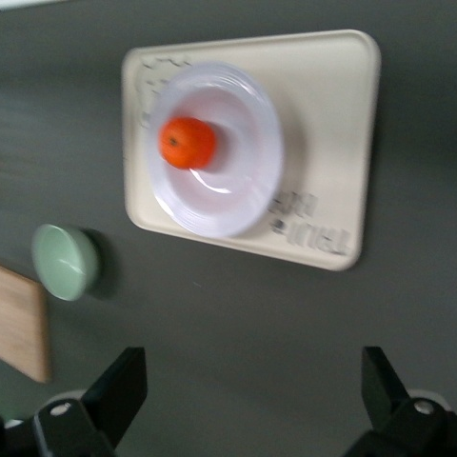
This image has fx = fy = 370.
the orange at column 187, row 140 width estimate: 7.1 cm.
